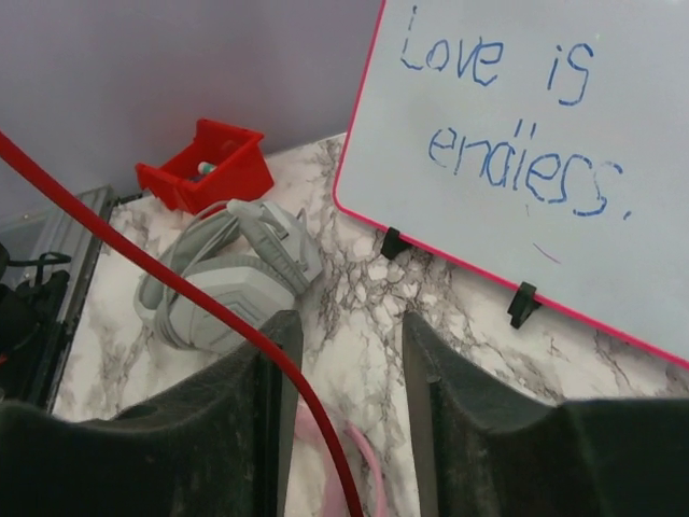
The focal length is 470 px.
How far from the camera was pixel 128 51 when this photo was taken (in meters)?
0.638

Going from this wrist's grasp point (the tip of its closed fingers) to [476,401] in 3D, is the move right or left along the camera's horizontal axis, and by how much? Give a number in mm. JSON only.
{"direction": "right", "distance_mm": 19}

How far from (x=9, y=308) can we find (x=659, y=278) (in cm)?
63.3

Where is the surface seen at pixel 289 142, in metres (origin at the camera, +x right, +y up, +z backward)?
(-0.089, 0.188, -0.764)

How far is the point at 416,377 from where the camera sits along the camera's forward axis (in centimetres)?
10.2

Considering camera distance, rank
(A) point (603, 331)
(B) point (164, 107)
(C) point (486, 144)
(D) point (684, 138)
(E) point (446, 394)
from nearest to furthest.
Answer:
(E) point (446, 394)
(D) point (684, 138)
(A) point (603, 331)
(C) point (486, 144)
(B) point (164, 107)

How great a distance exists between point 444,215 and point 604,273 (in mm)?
155

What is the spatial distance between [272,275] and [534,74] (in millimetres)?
288

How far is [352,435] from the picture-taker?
0.372m

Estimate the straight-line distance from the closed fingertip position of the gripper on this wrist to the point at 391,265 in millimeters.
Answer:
356

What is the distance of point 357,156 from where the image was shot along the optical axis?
1.748 ft

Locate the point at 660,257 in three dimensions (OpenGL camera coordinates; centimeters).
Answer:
(23.3, 0.0, -33.0)

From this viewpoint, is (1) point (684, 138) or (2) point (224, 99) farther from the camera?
(2) point (224, 99)

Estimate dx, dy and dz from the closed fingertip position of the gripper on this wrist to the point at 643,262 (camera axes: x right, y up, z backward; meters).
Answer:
(0.223, 0.017, -0.189)

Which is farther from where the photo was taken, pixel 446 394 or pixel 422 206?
pixel 422 206

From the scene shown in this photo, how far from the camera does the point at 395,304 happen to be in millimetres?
466

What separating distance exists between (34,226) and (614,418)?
0.874m

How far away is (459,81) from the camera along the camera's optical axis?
44.4cm

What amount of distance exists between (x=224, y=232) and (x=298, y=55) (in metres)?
0.331

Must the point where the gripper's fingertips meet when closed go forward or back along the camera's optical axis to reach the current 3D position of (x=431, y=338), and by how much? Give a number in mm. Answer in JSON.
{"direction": "back", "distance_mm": 36}

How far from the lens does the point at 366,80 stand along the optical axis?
52.3 centimetres

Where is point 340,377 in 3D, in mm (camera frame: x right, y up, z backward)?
(-3, -108, -425)

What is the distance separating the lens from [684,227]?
32.0cm

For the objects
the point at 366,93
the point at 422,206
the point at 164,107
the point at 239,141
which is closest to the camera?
the point at 422,206

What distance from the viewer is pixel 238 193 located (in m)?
0.616

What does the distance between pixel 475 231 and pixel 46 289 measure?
0.540 meters

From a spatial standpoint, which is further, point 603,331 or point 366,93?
point 366,93
